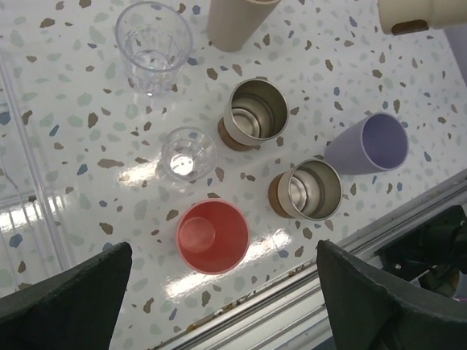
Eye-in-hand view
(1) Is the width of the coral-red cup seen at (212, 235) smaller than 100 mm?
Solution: yes
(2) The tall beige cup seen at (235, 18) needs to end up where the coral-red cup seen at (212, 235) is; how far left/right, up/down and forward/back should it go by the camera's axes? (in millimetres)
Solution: 31 mm left, 270 mm down and 47 mm forward
